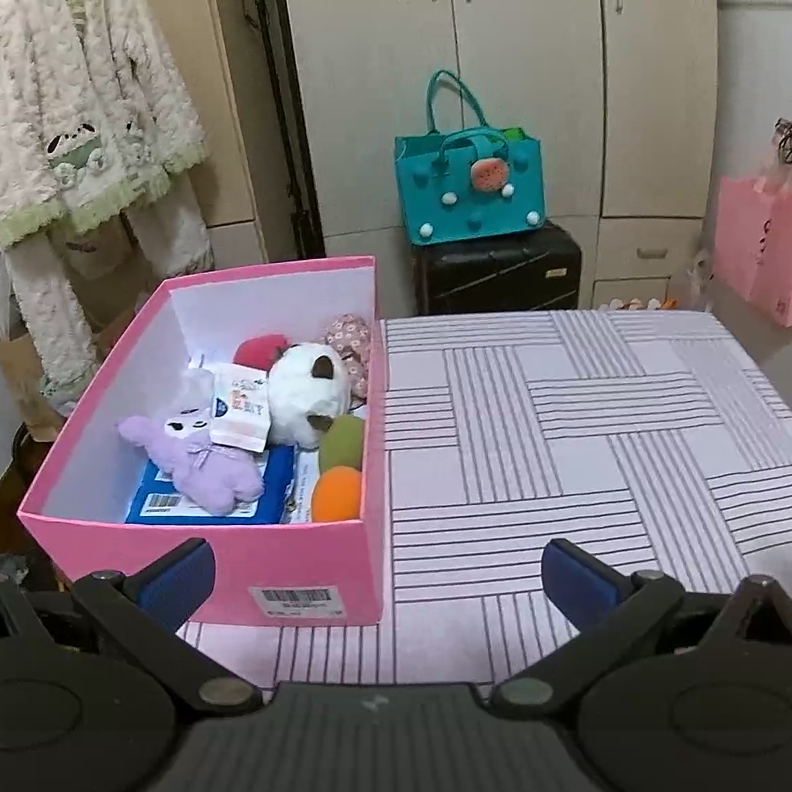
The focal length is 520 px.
[request] To place the purple plush at pixel (216,475) at the green sponge, which direction across the image would it travel, left or right?
[reply] right
[request] Check this for me: is the white plush at pixel (307,379) narrower than 10 centimetres?
[reply] yes
